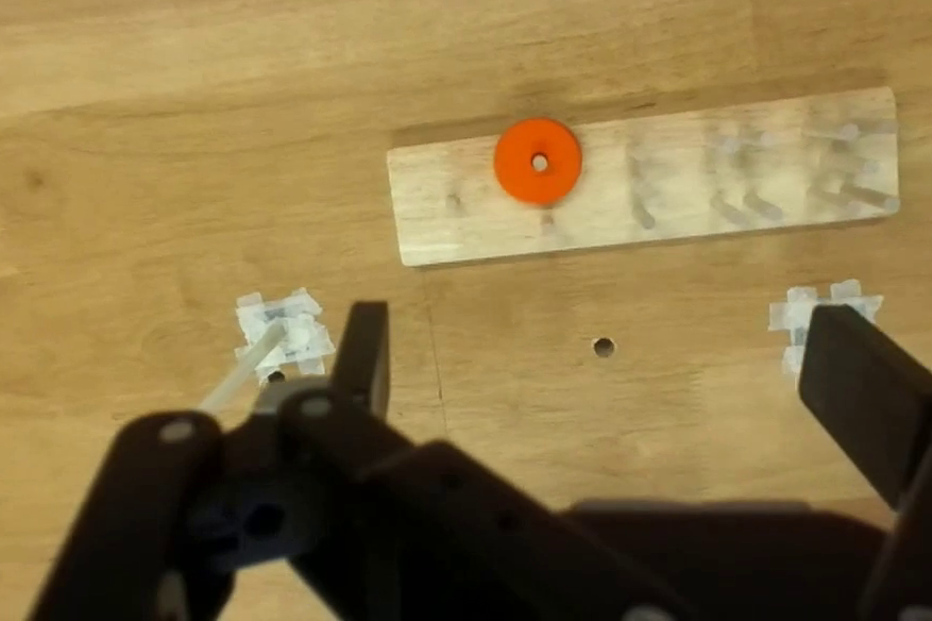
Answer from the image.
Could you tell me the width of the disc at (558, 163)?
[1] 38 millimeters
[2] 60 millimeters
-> [1]
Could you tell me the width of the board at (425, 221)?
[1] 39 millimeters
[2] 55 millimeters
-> [2]
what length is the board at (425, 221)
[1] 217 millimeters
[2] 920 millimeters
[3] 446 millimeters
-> [1]
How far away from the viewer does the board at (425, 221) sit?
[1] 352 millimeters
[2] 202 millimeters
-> [1]
